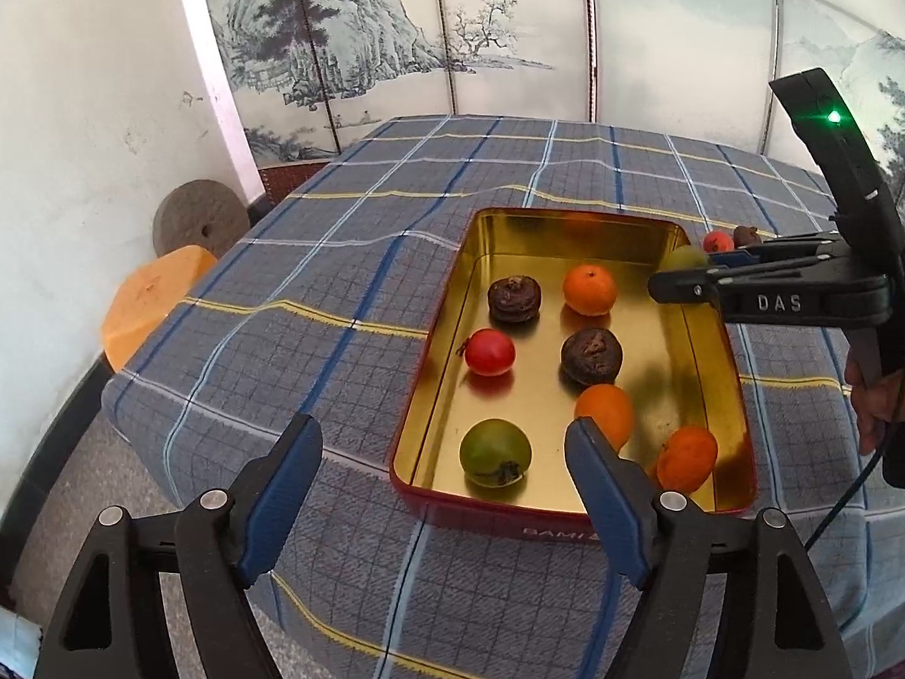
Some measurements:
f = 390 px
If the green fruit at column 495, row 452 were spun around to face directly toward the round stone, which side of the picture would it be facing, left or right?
Left
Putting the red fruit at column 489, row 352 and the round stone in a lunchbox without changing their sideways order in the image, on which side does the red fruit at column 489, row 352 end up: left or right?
Right
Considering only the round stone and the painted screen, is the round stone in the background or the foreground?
The background
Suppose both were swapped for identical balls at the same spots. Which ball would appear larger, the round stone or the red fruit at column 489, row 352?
The red fruit
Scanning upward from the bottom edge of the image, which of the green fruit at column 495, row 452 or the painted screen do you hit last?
The painted screen
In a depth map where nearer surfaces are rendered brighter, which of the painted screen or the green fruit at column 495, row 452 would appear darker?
The painted screen
